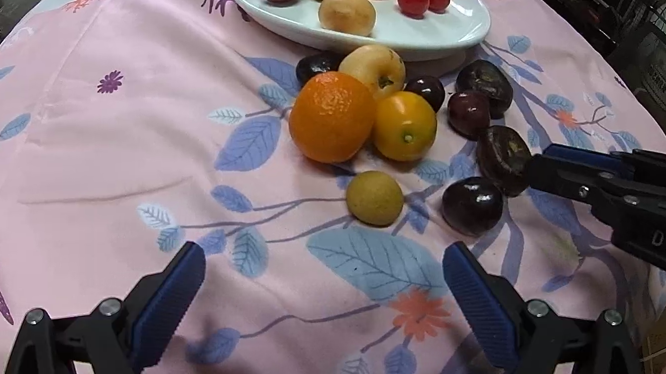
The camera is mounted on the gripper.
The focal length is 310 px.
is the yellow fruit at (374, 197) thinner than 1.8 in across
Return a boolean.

true

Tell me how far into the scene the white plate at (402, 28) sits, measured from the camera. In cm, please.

25.5 cm

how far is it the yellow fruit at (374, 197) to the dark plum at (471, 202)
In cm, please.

4.7 cm

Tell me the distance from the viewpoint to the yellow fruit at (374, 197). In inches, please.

5.4 in

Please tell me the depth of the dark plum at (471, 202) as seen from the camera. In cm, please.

13.1 cm

